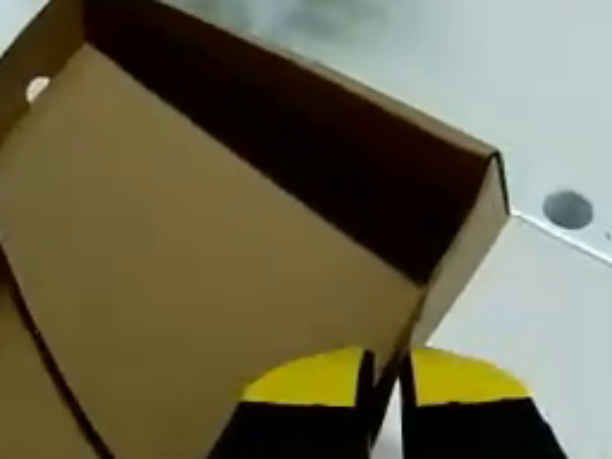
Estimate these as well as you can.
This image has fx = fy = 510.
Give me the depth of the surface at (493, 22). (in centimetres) 56
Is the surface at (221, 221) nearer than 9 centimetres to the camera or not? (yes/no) no
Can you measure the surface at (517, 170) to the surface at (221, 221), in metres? 0.28
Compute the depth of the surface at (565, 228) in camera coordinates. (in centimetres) 33
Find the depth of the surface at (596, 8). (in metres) 0.57
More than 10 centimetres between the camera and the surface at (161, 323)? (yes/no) yes
